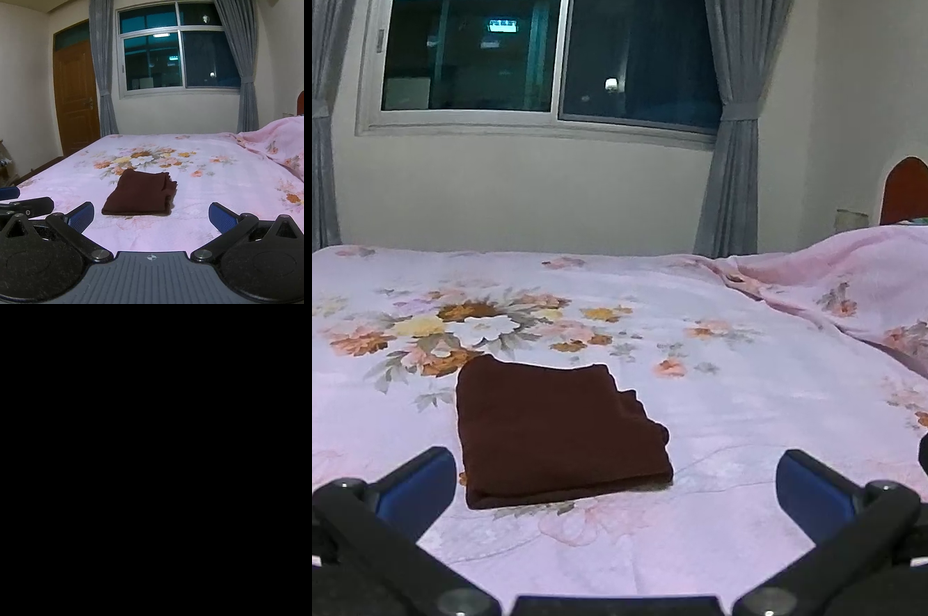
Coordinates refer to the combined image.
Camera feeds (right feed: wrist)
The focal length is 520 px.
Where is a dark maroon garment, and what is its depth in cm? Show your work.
Location: (556, 434)
Opposite edges: (457, 434), (648, 417)
Size in pixels = sqrt((648 - 457)**2 + (434 - 417)**2) = 192 px
Physical size ~ 22.2 cm
Depth = focal length * physical size / size in pixels = 520 * 22.2 / 192 = 60.1 cm
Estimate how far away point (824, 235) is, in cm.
218.4
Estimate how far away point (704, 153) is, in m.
2.268
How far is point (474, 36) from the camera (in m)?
1.961
